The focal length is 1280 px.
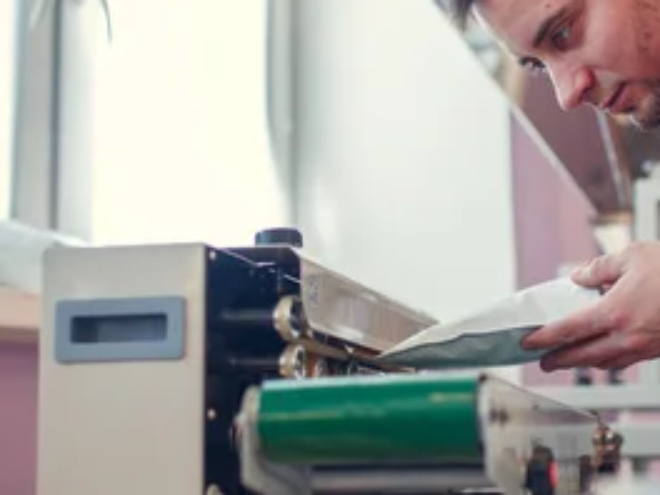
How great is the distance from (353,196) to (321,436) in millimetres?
1681

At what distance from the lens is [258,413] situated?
79cm

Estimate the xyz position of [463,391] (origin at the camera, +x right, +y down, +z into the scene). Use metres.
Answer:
(0.08, 0.08, 0.74)

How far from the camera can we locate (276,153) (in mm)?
2458

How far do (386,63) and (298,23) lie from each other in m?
0.22

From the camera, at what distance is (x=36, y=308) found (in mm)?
1467

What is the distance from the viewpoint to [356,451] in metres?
0.77

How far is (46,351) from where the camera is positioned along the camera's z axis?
3.03 ft

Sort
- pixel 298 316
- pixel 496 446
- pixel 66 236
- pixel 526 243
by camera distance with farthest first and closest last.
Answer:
pixel 526 243
pixel 66 236
pixel 298 316
pixel 496 446

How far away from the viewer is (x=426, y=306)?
7.67 feet

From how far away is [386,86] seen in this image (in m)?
2.44

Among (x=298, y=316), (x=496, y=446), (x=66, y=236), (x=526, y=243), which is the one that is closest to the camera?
(x=496, y=446)

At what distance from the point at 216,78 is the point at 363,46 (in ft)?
1.04

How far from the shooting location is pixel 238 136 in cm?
236

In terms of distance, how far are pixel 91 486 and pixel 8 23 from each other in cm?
115

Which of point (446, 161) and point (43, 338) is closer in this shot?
point (43, 338)

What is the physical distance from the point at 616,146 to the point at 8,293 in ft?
3.27

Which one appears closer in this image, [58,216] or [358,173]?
[58,216]

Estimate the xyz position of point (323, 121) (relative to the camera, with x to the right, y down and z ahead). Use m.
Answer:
(-0.01, -0.24, 2.50)

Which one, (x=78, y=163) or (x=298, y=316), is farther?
(x=78, y=163)

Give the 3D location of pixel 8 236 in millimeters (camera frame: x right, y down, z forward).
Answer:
(-381, -13, 1565)

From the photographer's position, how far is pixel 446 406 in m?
0.74

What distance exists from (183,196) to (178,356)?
1.33 m
